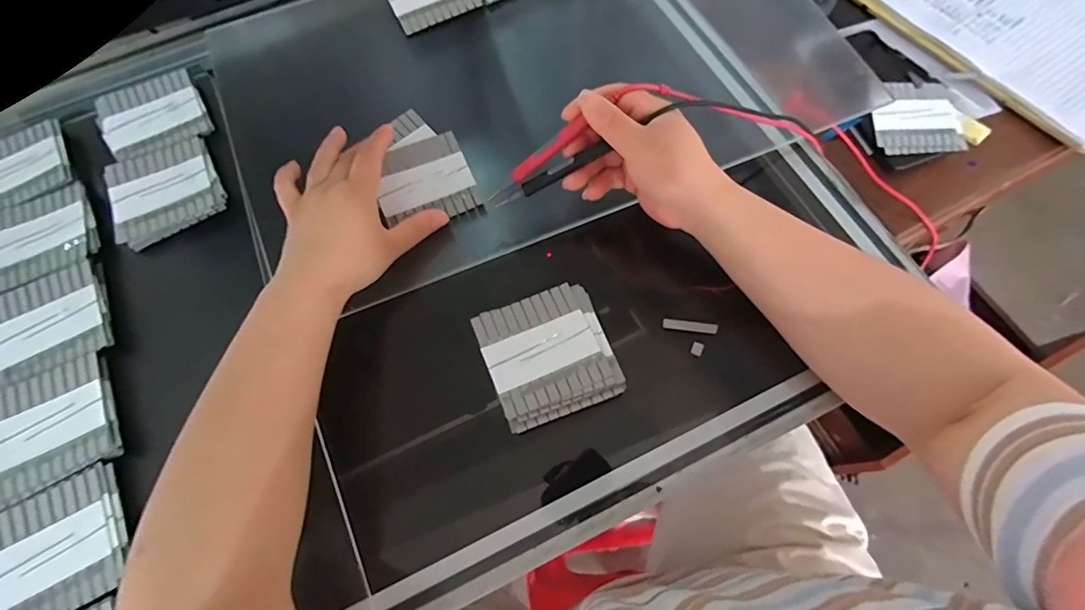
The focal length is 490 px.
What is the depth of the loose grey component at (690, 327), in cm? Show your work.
Edge pixels: (662, 323), (718, 330)
Physical size ~ 4.1 cm
Size in the image = sqrt((718 - 662)**2 + (330 - 323)**2) = 56 px
Depth = focal length * physical size / size in the image = 490 * 4.1 / 56 = 35.9 cm
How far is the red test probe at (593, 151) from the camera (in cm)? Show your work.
Edge pixels: (486, 202), (671, 89)
Physical size ~ 15.1 cm
Size in the image = sqrt((671 - 486)**2 + (202 - 89)**2) = 217 px
Depth = focal length * physical size / size in the image = 490 * 15.1 / 217 = 34.1 cm
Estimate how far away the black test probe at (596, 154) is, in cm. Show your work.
Edge pixels: (489, 201), (684, 103)
Physical size ~ 15.3 cm
Size in the image = sqrt((684 - 489)**2 + (201 - 103)**2) = 218 px
Depth = focal length * physical size / size in the image = 490 * 15.3 / 218 = 34.4 cm
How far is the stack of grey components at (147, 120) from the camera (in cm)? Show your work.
Edge pixels: (102, 134), (202, 99)
Physical size ~ 9.3 cm
Size in the image = sqrt((202 - 102)**2 + (134 - 99)**2) = 106 px
Depth = focal length * physical size / size in the image = 490 * 9.3 / 106 = 43.0 cm
